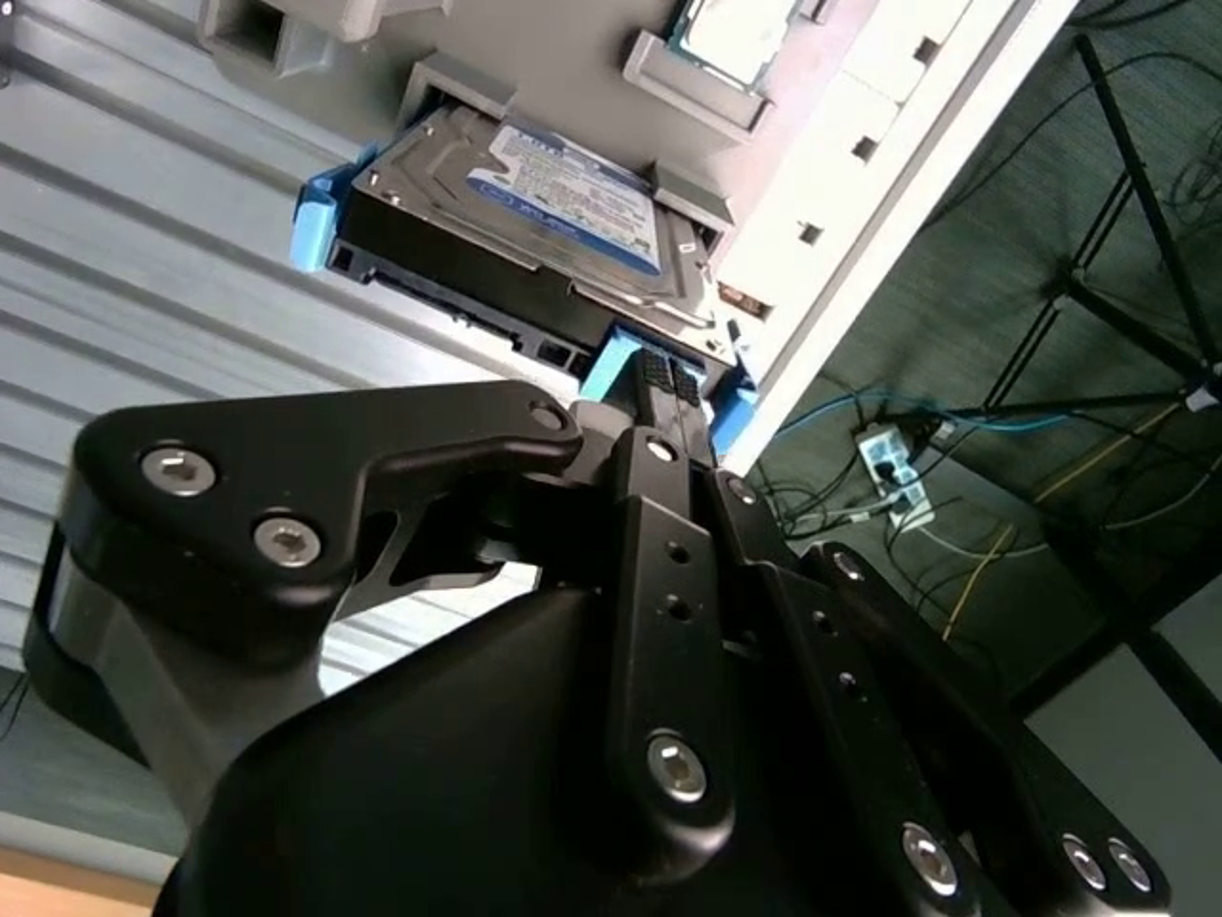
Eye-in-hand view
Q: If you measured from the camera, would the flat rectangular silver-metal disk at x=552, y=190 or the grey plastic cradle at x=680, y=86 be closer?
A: The flat rectangular silver-metal disk.
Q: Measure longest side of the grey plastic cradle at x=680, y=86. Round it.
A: 5cm.
